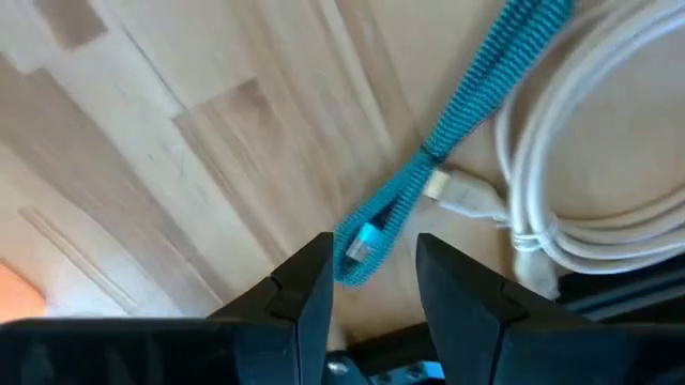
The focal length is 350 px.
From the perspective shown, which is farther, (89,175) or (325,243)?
(89,175)

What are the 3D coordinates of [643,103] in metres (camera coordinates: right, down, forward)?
(0.148, -0.046, 0.170)

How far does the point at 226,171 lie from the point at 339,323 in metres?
0.119

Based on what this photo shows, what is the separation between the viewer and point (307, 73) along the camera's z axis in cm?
15.1

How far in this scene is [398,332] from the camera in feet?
0.744

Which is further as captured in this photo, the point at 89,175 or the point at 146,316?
the point at 146,316

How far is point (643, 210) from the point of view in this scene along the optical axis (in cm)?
19.3

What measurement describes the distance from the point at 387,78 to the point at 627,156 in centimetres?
13.8

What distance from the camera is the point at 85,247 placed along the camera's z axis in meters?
0.180

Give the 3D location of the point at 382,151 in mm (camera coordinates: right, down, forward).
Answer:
(18, -22, 170)

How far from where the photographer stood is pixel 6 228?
17.1cm

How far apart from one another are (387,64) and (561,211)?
0.131 metres

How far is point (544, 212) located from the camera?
0.555ft

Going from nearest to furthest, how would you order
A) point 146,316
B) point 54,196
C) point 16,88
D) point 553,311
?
point 553,311 < point 16,88 < point 54,196 < point 146,316

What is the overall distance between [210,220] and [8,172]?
92 mm

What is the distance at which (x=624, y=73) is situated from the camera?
0.532ft

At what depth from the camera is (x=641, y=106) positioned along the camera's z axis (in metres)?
0.171
